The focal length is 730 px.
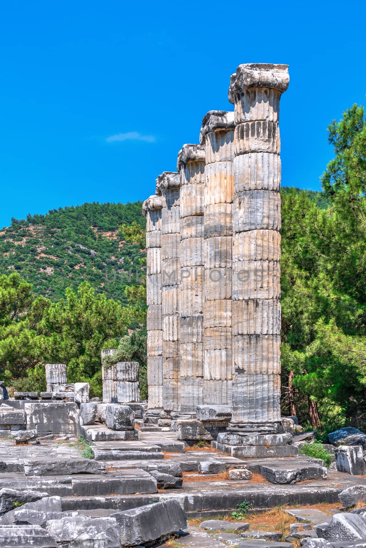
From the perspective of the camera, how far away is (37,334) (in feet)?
143

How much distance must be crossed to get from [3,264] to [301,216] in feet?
161

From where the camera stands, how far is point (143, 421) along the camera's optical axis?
79.6ft

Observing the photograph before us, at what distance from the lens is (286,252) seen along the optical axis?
25.8m

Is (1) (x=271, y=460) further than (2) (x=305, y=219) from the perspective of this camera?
No

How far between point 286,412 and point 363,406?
283 inches

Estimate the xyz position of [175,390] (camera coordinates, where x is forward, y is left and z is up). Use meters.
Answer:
(23.89, 0.24, -3.82)

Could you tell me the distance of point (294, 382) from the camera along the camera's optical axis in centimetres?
2119

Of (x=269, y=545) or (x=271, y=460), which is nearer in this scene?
(x=269, y=545)

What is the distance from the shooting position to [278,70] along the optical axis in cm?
1609

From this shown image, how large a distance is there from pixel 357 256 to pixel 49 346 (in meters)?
25.4

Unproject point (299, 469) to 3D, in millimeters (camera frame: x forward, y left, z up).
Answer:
(12781, -2033, -3420)

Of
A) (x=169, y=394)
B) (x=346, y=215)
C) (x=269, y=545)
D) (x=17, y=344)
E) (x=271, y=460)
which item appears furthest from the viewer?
(x=17, y=344)

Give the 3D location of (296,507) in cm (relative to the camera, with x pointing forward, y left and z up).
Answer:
(1137, -177, -365)

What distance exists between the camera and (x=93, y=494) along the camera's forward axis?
35.8ft

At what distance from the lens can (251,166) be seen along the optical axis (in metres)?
16.0

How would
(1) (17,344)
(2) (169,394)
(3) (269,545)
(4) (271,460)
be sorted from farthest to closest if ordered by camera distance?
(1) (17,344)
(2) (169,394)
(4) (271,460)
(3) (269,545)

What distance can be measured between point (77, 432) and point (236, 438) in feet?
18.7

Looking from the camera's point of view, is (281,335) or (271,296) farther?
(281,335)

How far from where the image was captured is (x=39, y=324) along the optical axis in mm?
42500

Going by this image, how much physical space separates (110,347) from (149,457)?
26.7 meters

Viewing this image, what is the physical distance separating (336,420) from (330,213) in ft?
21.0

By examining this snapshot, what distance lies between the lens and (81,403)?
776 inches
